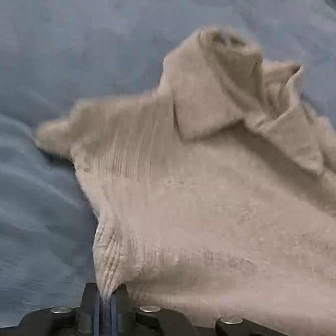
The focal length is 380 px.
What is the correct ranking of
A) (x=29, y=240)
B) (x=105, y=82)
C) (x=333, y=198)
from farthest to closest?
(x=105, y=82) → (x=333, y=198) → (x=29, y=240)

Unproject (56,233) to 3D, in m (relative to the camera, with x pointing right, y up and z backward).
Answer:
(-0.084, -0.049, -0.274)

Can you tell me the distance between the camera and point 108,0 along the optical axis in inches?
22.96

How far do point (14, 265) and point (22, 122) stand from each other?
0.173m

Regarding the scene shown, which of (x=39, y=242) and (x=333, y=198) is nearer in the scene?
(x=39, y=242)

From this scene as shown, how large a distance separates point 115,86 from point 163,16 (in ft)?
0.677

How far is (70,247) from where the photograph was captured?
0.269 meters

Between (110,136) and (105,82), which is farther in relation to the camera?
(105,82)

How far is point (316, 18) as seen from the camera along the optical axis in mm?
680

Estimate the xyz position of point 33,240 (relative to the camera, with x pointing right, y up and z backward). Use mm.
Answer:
(-100, -54, -266)

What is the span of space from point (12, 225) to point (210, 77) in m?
0.210

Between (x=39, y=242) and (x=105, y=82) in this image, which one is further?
(x=105, y=82)

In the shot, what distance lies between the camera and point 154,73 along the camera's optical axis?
18.38 inches

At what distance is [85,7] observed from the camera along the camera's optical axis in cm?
55.1

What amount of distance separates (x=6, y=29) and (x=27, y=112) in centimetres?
17.2

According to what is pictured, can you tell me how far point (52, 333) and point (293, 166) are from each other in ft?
0.927

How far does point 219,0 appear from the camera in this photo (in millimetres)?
655

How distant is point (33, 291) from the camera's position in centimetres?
23.2

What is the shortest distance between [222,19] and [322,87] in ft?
0.656

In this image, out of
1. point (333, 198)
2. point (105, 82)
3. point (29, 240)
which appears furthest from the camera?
point (105, 82)

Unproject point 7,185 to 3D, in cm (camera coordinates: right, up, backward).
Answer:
(-13.2, -1.3, -29.3)

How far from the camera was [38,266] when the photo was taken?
250mm

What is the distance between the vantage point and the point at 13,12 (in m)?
0.494
